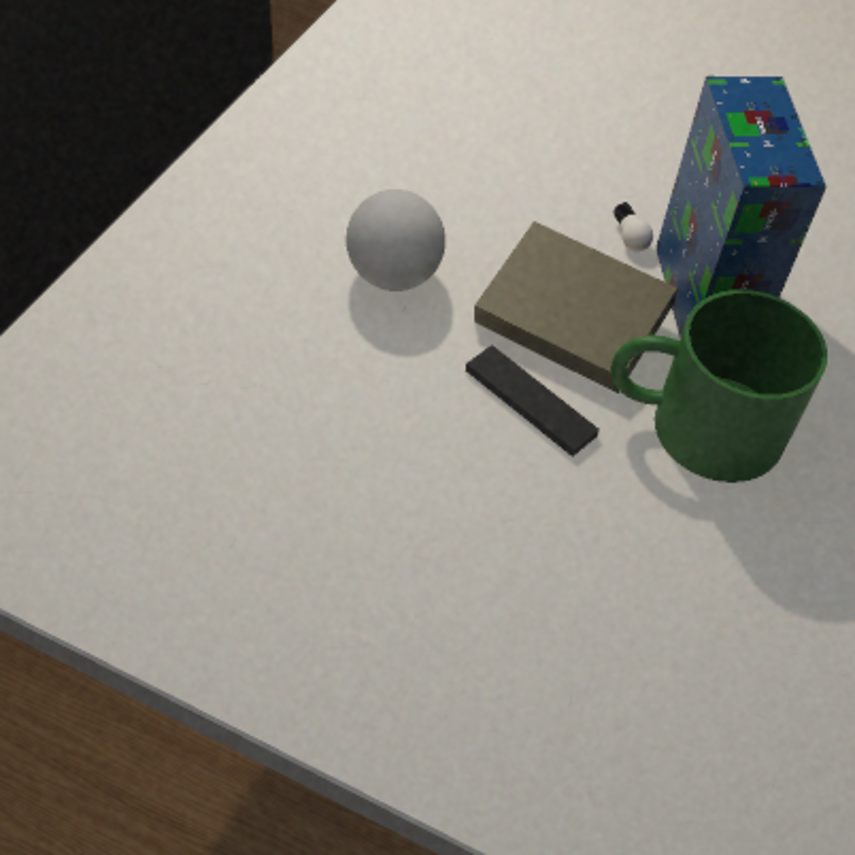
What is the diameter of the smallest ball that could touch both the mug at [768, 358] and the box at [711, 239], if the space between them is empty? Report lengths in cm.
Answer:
2
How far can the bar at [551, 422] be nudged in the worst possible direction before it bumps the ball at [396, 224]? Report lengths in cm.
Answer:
6
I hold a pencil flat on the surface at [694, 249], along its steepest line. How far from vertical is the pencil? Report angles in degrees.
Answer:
0
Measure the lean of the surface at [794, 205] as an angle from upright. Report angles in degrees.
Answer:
0
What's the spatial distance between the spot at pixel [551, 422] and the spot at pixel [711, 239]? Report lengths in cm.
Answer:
15
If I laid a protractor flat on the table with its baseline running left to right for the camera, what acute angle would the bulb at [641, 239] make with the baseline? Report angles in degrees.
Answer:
71
